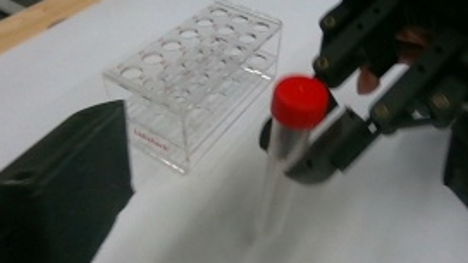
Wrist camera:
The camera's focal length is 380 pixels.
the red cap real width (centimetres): 2
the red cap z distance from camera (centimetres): 14
